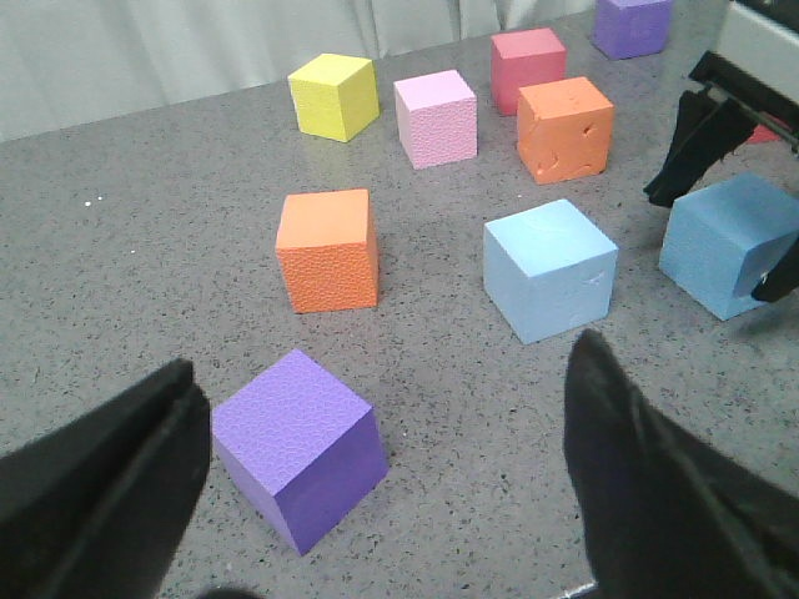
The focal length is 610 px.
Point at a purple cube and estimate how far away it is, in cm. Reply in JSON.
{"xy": [297, 446], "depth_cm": 28.1}
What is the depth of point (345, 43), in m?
0.735
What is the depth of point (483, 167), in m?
0.548
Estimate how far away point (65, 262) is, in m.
0.504
